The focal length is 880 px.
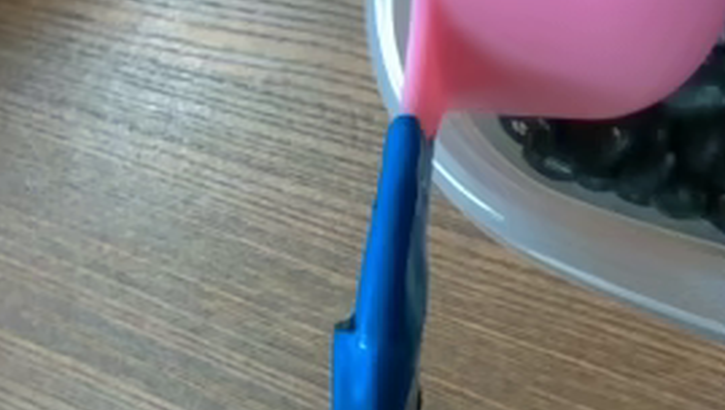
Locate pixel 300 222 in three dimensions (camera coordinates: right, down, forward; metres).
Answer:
(-0.015, 0.004, 0.213)

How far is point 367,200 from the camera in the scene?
0.207 metres

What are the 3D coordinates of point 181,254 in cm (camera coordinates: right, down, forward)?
(-4.6, 1.3, 22.4)

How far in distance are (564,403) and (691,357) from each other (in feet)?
0.094

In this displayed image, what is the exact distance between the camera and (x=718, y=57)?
144mm

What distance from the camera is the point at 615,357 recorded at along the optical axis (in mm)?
187

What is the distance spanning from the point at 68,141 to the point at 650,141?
157 mm

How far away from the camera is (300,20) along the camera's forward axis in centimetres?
21.4

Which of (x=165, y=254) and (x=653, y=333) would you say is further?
(x=165, y=254)

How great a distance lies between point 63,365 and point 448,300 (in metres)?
0.109

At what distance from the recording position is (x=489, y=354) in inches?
7.73

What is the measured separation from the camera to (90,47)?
0.234m

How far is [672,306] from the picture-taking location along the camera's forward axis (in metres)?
0.119

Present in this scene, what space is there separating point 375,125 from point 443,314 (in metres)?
0.047

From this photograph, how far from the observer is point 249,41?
0.717 ft

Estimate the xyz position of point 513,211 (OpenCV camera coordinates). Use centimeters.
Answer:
(2.1, 0.1, 12.3)

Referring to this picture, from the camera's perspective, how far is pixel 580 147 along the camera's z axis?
144 mm

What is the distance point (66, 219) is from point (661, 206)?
159mm

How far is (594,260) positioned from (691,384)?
7.7cm
